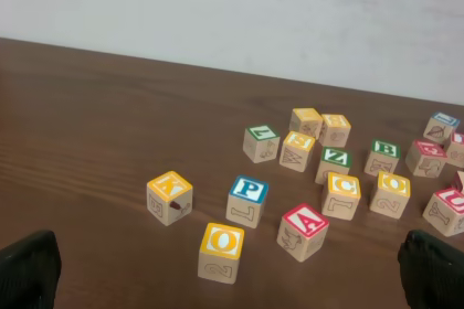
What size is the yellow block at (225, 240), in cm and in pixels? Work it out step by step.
Real span ≈ 3.0 cm
Endpoints: (204, 236), (243, 245)
Apparent span = √((243 − 204)² + (245 − 236)²) = 40 px
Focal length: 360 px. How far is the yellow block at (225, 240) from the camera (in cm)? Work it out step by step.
Depth = focal length × real span ÷ apparent span = 360 × 3.0 ÷ 40 = 27.0 cm
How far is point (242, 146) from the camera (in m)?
0.43
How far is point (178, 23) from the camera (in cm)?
60.7
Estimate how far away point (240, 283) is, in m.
0.27
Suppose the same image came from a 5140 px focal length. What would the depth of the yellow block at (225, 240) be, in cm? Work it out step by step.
Depth = focal length × real span ÷ apparent span = 5140 × 3.0 ÷ 40 = 385.5 cm
